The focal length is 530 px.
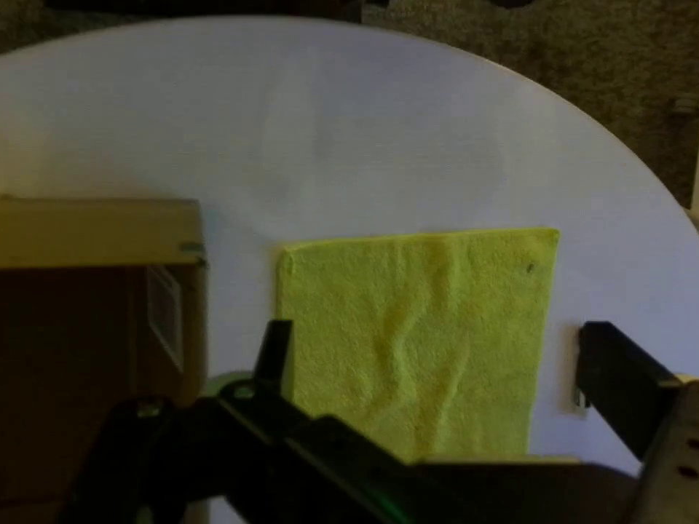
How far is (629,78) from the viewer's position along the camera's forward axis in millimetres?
1430

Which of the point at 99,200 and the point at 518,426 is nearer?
the point at 99,200

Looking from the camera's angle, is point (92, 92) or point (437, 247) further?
point (437, 247)

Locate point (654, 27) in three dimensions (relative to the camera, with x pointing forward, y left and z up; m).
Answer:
(1.411, -0.792, 0.610)

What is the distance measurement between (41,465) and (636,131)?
5.065ft

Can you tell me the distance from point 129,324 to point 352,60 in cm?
32.3

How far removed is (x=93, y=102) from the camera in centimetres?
45.5

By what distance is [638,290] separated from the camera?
64.6cm

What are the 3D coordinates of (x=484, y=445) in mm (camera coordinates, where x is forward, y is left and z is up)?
(633, -159, -217)

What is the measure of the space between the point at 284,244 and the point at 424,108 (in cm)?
19.2

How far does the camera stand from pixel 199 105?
1.561 feet

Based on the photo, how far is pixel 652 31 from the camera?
1413 mm

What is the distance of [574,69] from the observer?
1384 mm

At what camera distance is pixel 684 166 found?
152.9cm

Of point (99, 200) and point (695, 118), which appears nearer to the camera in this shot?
point (99, 200)

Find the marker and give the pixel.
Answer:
(580,399)

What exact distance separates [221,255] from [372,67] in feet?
0.75

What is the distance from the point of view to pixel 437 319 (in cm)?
57.8
